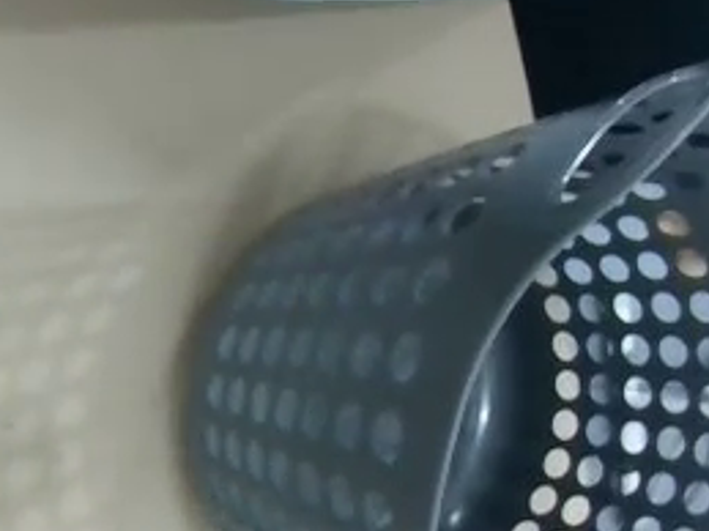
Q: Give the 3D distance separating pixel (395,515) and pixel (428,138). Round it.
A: 11 in.
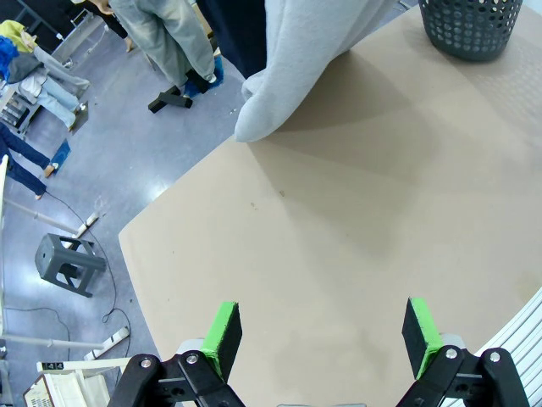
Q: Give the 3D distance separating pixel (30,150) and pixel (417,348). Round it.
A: 127 in.
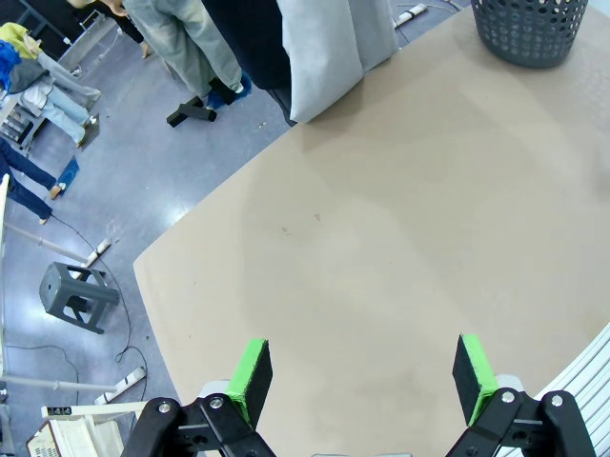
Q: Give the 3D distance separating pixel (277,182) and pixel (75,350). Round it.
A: 85 in.
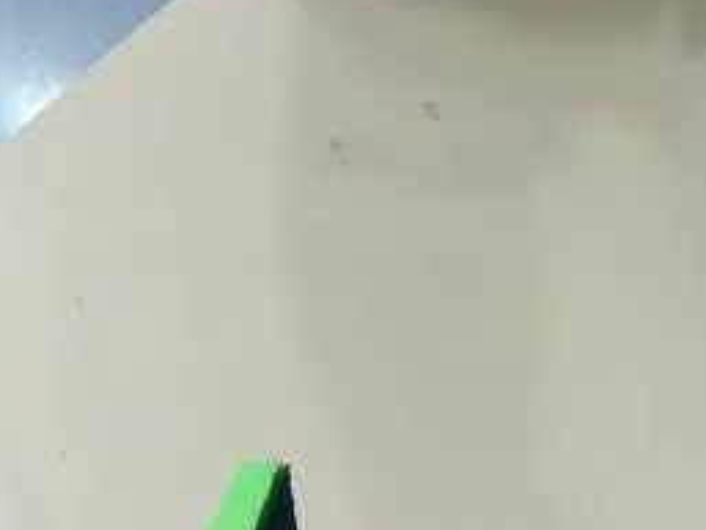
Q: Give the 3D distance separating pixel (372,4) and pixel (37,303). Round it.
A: 11 in.
